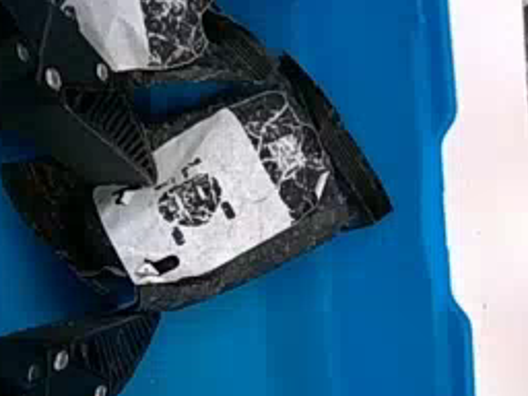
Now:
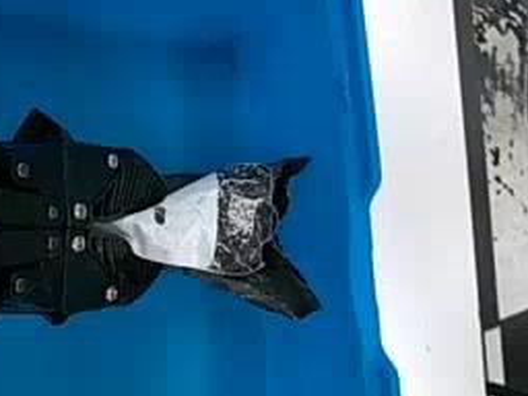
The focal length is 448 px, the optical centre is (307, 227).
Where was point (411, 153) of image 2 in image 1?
[471, 97]
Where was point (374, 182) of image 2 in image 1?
[448, 116]
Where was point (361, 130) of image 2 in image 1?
[436, 57]
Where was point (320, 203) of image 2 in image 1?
[388, 138]
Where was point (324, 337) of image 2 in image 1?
[390, 280]
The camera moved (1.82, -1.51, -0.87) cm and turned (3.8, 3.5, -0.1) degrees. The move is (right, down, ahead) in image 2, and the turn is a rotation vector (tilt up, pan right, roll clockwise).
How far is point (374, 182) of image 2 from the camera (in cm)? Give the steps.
In image 1: (448, 116)
Lens distortion: small
Corrected for the turn = (448, 116) rotated by (-3.8, -3.5, 0.1) degrees = (417, 149)
Shift in x = 417 − 374 = 43 px
Pixels from centre = 417 − 307 = 110 px
Depth = (focal length × move right − pixels from centre × move ahead) / shift = (448 × 1.82 − 110 × (-0.87)) / 43 = (815.36 − (-95.7)) / 43 = 911.06 / 43 = 21.2 cm
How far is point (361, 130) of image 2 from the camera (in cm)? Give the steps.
In image 1: (436, 57)
Lens distortion: small
Corrected for the turn = (436, 57) rotated by (-3.8, -3.5, 0.1) degrees = (405, 93)
Shift in x = 405 − 361 = 44 px
Pixels from centre = 405 − 307 = 98 px
Depth = (focal length × move right − pixels from centre × move ahead) / shift = (448 × 1.82 − 98 × (-0.87)) / 44 = (815.36 − (-85.26)) / 44 = 900.62 / 44 = 20.5 cm
